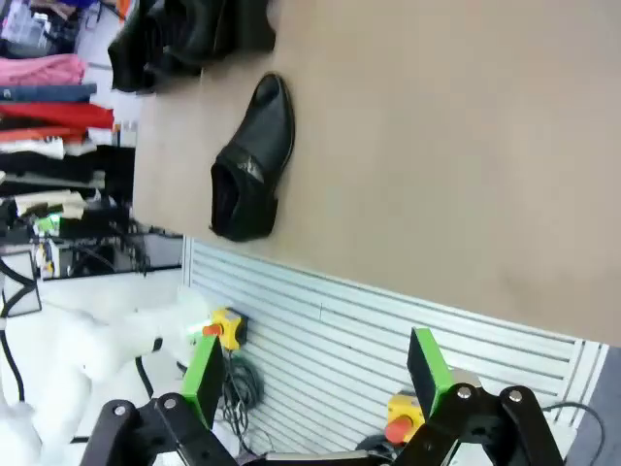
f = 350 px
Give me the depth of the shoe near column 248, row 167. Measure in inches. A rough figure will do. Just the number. 20
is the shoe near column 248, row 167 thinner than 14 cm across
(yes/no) Yes.
